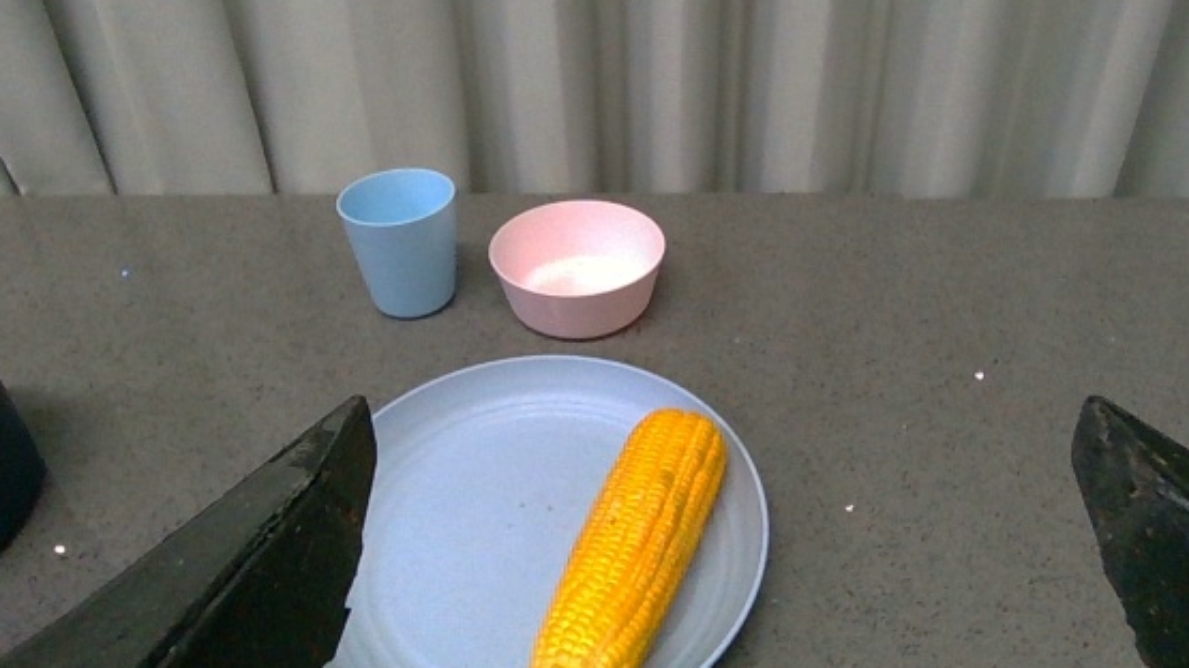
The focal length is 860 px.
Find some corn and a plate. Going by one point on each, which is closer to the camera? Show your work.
Corn: pixel (643, 527), depth ≈ 36.9 cm
Plate: pixel (500, 450), depth ≈ 46.7 cm
Comparison: 36.9 < 46.7
Closer to the camera: corn
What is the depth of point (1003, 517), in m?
0.43
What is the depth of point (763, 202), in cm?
72.5
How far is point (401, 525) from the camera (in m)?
0.42
